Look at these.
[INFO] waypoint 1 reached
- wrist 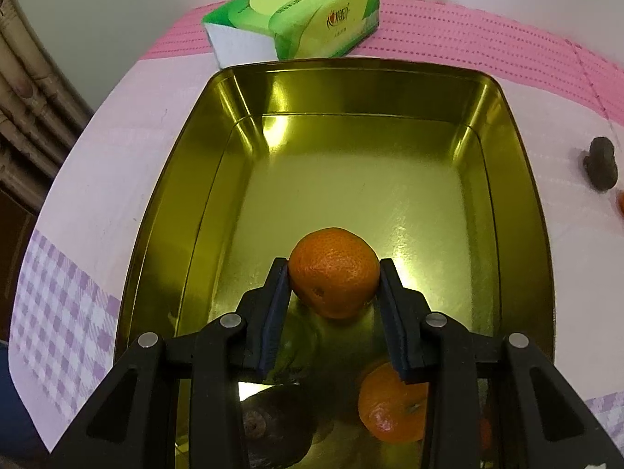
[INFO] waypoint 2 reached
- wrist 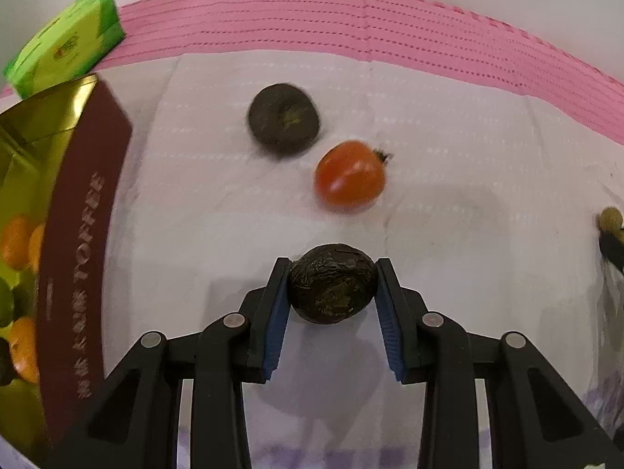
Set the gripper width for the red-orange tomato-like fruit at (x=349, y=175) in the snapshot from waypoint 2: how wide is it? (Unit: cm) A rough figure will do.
3 cm

